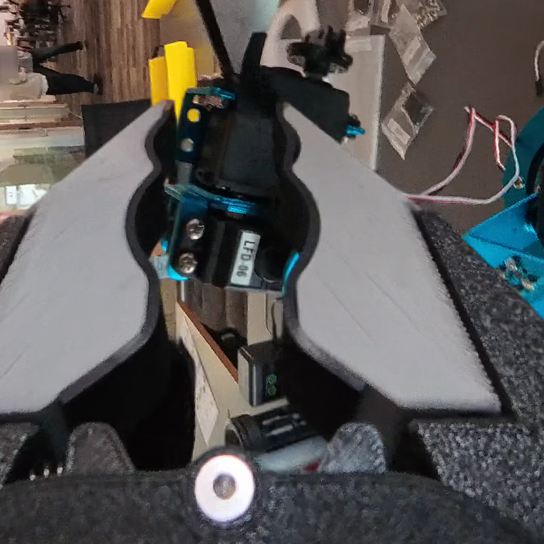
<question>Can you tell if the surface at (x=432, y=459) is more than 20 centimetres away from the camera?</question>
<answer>Nope.</answer>
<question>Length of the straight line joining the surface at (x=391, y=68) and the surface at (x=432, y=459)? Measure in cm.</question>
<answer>47.0 centimetres.</answer>
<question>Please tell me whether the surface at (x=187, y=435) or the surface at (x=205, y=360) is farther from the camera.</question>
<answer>The surface at (x=205, y=360).</answer>
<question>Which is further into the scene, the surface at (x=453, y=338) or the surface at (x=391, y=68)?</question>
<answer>The surface at (x=391, y=68).</answer>
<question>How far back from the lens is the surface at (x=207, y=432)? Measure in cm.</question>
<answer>222.6 centimetres.</answer>
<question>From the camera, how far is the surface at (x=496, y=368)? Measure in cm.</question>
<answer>7.5 centimetres.</answer>
